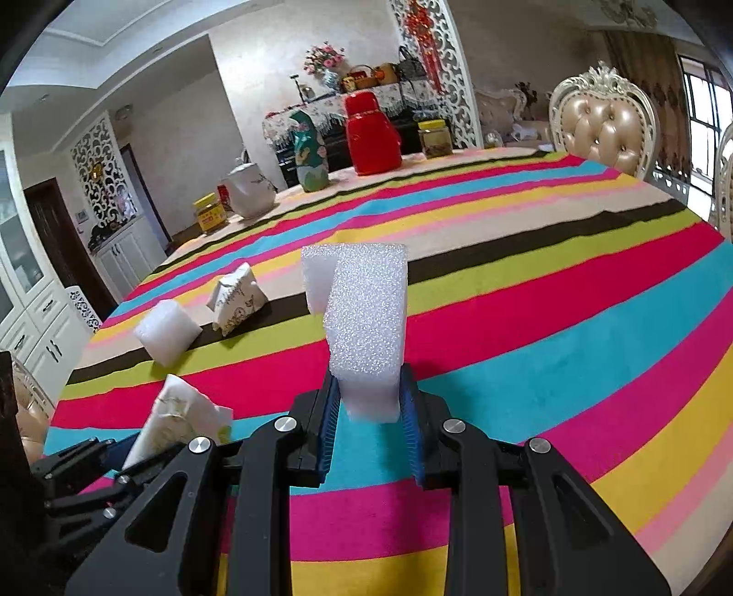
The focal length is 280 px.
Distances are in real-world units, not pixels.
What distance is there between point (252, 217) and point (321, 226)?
33.0 cm

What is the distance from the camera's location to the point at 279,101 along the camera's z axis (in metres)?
2.030

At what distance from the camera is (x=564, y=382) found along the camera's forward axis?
0.143m

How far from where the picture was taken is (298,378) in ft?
0.696

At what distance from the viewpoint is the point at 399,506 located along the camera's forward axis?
0.118 m

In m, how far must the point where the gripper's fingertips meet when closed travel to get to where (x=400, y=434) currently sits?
0.051

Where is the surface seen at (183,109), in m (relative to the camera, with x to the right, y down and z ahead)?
(-2.441, -2.529, 2.434)

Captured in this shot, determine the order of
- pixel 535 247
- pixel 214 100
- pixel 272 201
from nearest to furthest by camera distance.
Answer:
pixel 535 247 → pixel 272 201 → pixel 214 100

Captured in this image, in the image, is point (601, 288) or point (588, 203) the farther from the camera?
point (588, 203)

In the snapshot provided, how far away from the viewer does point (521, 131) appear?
2.182 m

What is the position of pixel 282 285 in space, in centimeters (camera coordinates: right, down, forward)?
(-10.8, -2.1, 33.9)

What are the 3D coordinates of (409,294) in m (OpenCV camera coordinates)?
(0.037, -0.008, 0.259)

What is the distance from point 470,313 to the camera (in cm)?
21.8

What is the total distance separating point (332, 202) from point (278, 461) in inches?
22.48

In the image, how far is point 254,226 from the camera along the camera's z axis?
60.5cm

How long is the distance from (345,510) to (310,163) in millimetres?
752

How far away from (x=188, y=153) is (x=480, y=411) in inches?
164.61

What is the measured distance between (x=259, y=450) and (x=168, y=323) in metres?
0.278

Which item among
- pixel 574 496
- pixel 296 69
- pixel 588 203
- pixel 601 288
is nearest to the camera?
pixel 574 496

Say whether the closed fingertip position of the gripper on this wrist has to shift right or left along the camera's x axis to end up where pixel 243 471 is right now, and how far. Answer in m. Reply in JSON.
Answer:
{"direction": "left", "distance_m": 0.033}

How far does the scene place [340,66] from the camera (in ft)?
6.322

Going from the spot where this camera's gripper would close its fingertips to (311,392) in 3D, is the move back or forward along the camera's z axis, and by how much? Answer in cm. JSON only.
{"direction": "back", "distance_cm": 3.2}

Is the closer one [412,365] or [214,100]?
[412,365]

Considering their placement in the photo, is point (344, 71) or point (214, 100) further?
point (214, 100)

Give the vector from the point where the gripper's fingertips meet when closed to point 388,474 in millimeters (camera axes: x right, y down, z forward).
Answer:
(9, 58, 6)

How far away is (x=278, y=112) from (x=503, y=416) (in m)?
2.810

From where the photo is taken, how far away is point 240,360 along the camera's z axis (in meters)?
0.247
